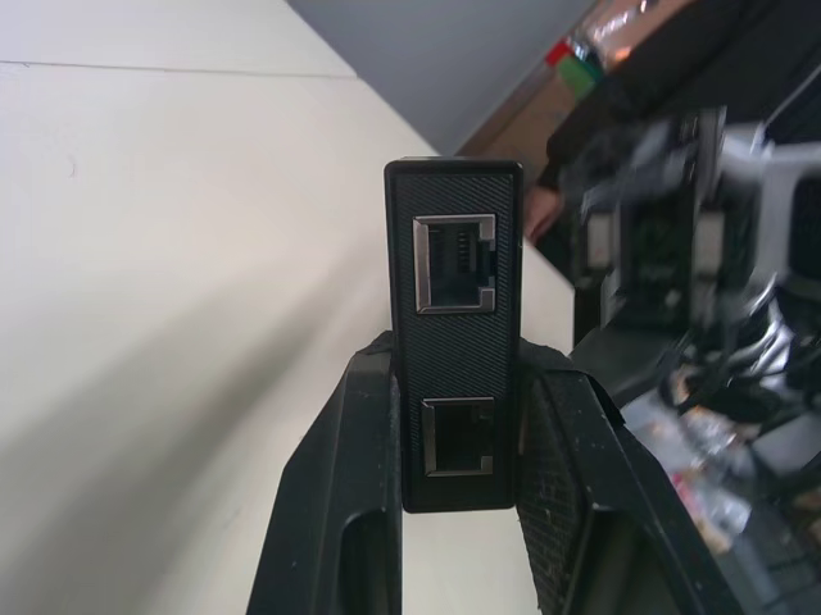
**Question:** Not the length, the width: how wide is the small black box at column 454, row 208?
**Answer:** about 0.019m

**Question:** How far away does the small black box at column 454, row 208 sit from the point where this was shot?
**Answer:** about 0.077m

**Question:** What is the maximum extent of the small black box at column 454, row 208?
**Answer:** about 0.056m

